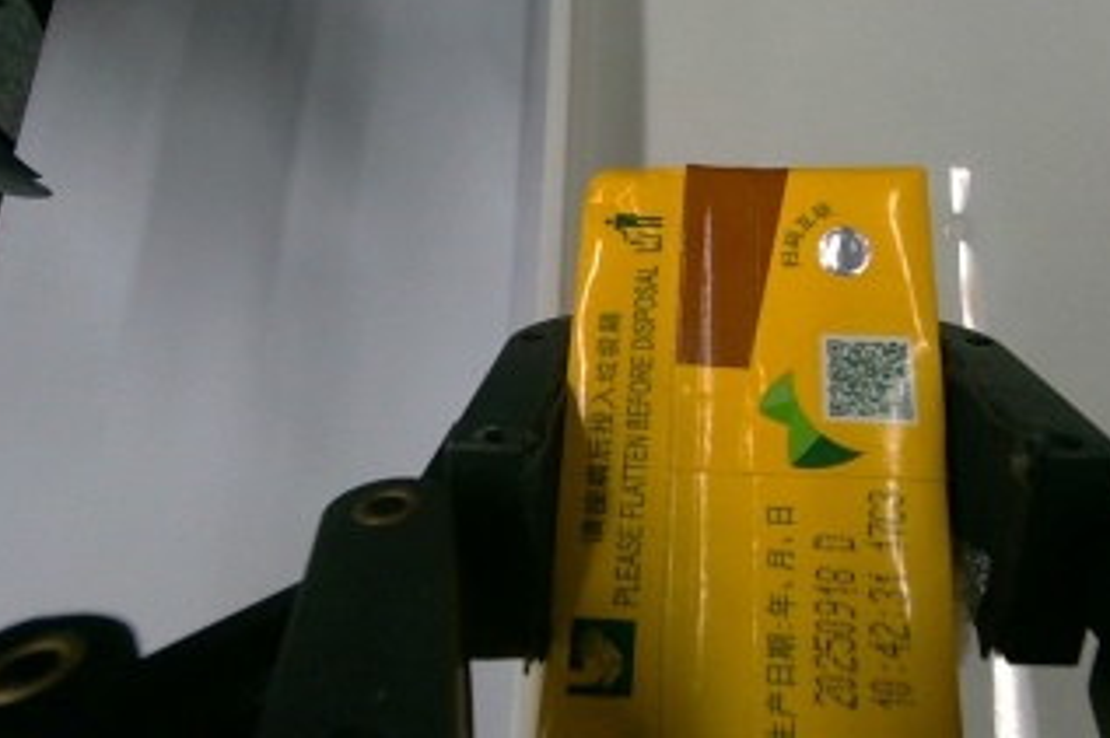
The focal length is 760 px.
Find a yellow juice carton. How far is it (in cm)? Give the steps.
Pixel: (754, 250)
Endpoints: (565, 452), (943, 452)
Apparent span = 943 - 565 = 378 px
True span ≈ 3.7 cm
Distance from the camera = focal length · true span / apparent span = 760 · 3.7 / 378 = 7.4 cm
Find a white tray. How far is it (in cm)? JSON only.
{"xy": [982, 57], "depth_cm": 22.2}
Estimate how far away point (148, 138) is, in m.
0.222
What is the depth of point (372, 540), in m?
0.061
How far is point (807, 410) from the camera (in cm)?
7.5
